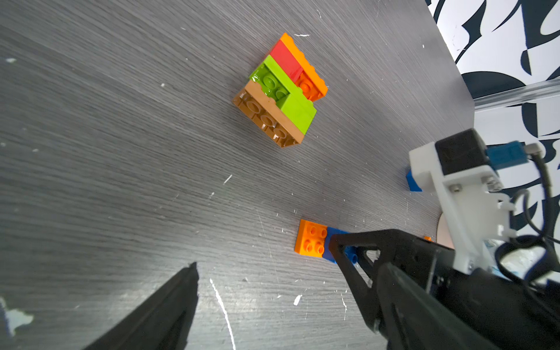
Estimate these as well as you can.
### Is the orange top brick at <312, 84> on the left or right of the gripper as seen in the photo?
right

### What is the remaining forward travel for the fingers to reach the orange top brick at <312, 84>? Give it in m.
approx. 0.147 m

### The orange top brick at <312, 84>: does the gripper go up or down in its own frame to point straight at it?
up

